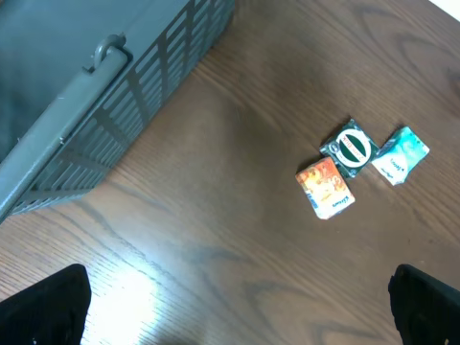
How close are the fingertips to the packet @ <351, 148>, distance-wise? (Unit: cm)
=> 39.7 centimeters
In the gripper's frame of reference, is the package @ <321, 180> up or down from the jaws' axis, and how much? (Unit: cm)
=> 12.6 centimeters down
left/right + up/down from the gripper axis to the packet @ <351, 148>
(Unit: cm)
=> 16.4 centimeters right / 9.3 centimeters down
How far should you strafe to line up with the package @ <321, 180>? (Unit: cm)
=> 11.6 centimeters right
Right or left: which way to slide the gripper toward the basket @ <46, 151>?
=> left
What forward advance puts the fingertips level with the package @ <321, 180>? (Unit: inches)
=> 12.2 inches
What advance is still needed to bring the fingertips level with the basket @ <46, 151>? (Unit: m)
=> 0.088 meters
